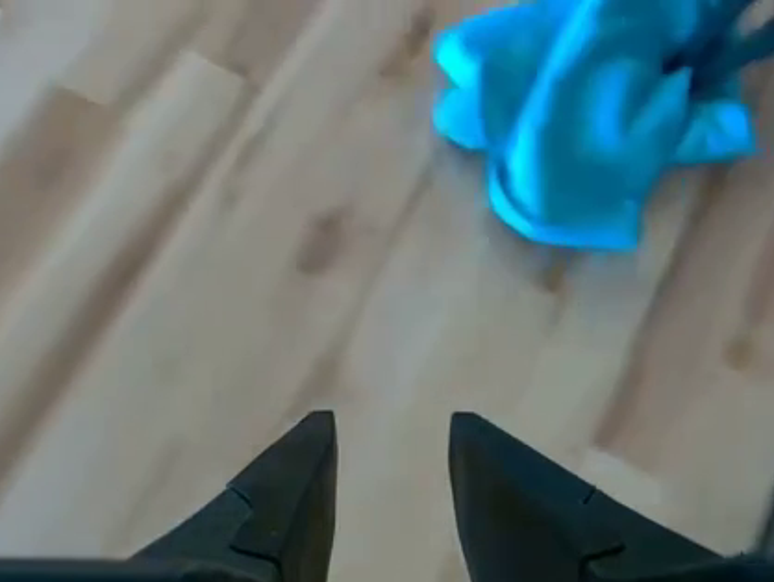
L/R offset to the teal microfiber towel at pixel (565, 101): right by 93 mm
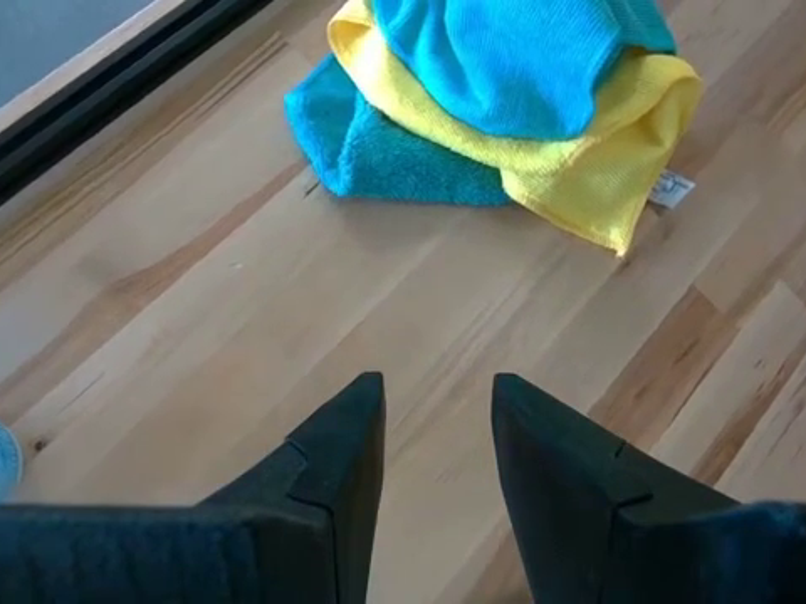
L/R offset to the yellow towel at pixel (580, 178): right by 97 mm
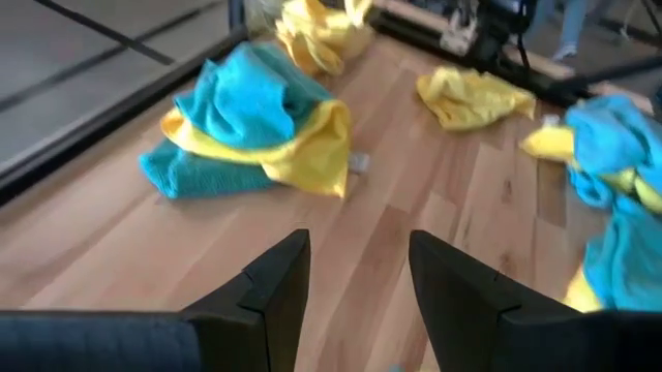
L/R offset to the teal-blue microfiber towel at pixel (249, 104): left by 98 mm
